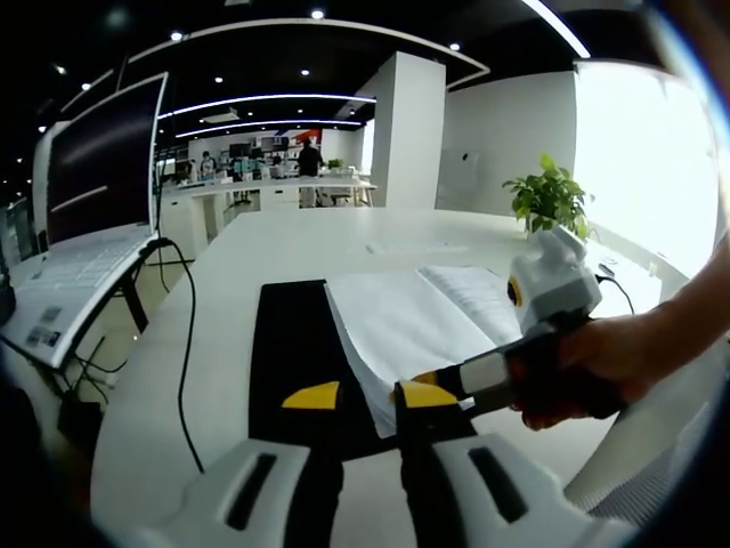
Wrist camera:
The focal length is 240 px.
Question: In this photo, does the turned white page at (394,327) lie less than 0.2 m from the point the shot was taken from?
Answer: no

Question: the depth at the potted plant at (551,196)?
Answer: Looks like 0.668 m.

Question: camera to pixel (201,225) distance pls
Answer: 2.191 m.

